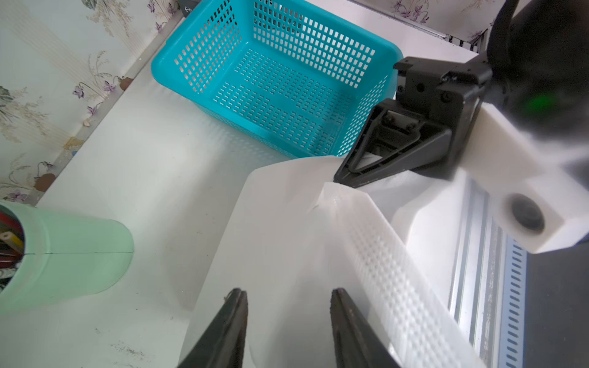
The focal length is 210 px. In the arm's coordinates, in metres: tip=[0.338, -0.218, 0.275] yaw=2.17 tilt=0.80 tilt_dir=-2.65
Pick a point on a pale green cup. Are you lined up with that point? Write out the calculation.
Pale green cup: pixel (73, 255)
Going straight down, the gripper lands at: (273, 268)
Offset right in the picture ≈ -0.227 m
Offset up in the picture ≈ 0.019 m
Picture right, in the arm's axes = (cos(yaw), sin(yaw)) = (cos(2.17), sin(2.17)) = (-0.564, 0.826)
Picture up, in the arm's axes = (-sin(yaw), cos(yaw)) = (-0.826, -0.564)
Move = offset right × picture right + offset up × picture up = -0.227 × (-0.564, 0.826) + 0.019 × (-0.826, -0.564) = (0.112, -0.198) m
New position = tip + move = (0.338, -0.218) + (0.112, -0.198) = (0.450, -0.416) m
Distance to move = √(0.112² + (-0.198)²) = 0.227 m
Lined up (within 0.02 m)? 0.227 ≥ 0.02, so no
